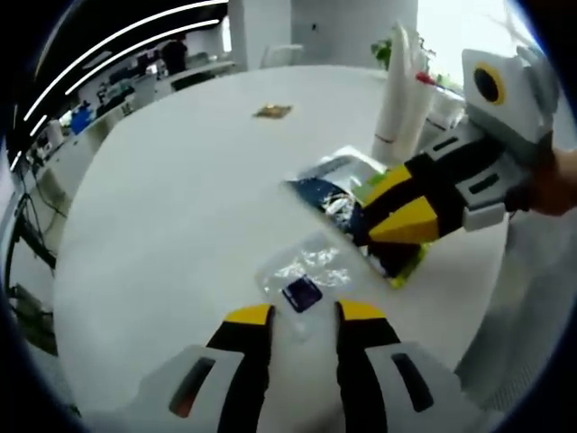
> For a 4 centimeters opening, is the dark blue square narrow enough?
Yes.
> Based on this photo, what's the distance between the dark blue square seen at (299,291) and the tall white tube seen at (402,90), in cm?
23
